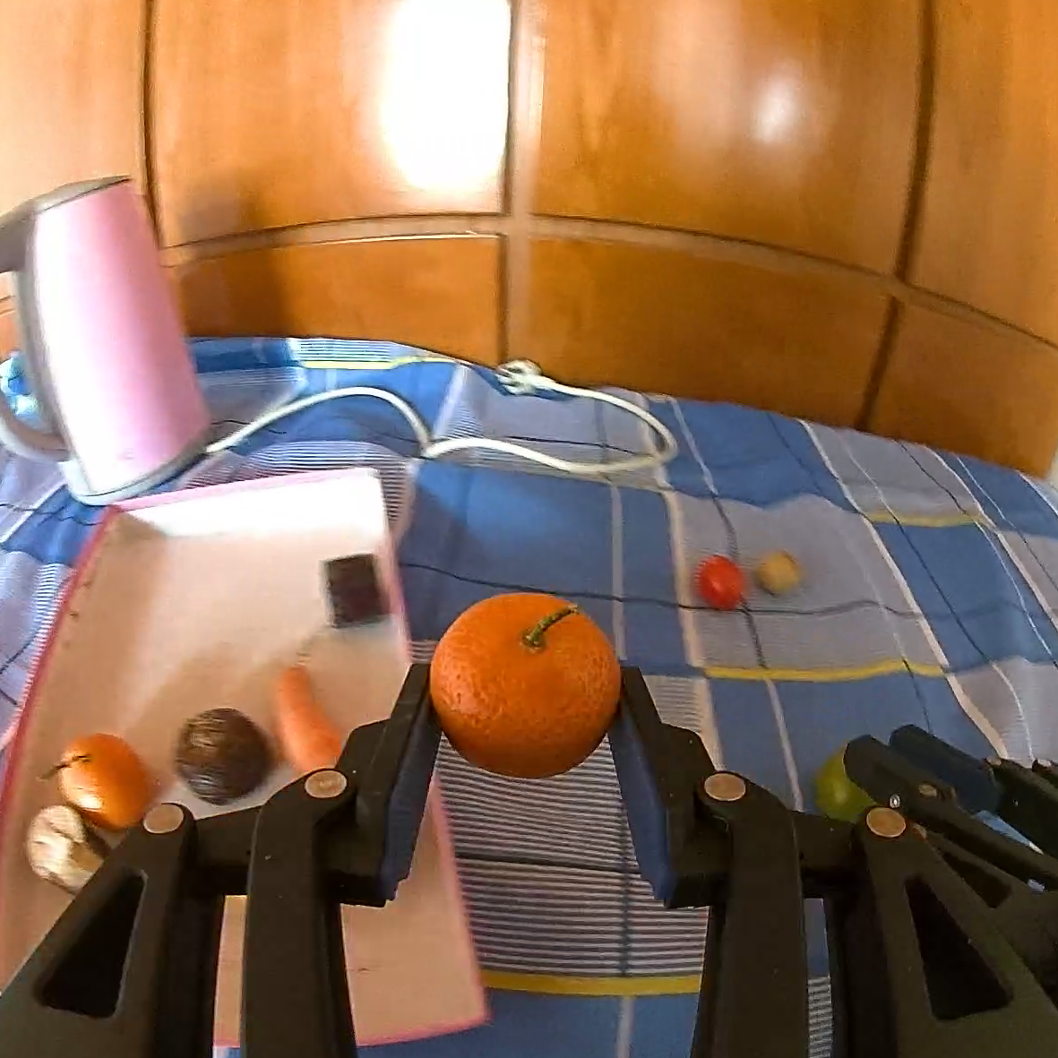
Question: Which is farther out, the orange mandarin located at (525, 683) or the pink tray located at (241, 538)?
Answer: the pink tray

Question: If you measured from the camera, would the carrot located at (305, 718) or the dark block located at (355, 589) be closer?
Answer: the carrot

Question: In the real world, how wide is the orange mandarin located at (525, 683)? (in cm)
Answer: 3.7 cm

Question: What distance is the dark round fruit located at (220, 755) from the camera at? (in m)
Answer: 0.173 m

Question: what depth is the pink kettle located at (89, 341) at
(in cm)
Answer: 27.1 cm

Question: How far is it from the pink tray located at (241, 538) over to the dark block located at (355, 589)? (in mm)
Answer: 115 mm

